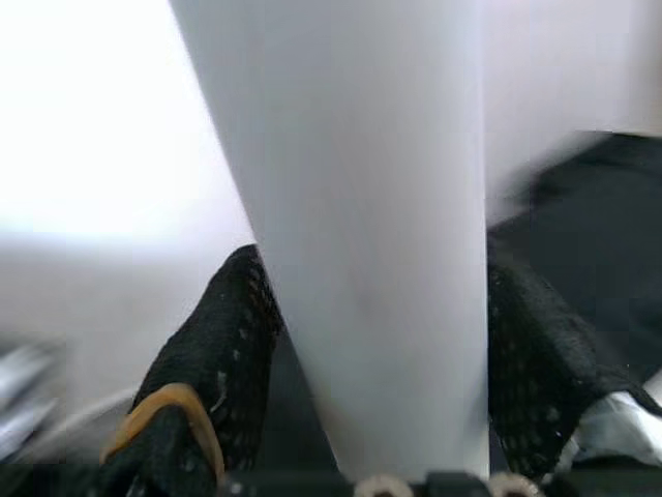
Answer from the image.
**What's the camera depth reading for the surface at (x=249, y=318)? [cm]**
7.0 cm

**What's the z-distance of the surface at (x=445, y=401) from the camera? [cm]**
6.7 cm

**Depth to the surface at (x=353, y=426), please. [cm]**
7.3 cm

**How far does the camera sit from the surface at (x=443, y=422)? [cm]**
6.9 cm

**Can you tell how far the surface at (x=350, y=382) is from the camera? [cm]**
6.7 cm

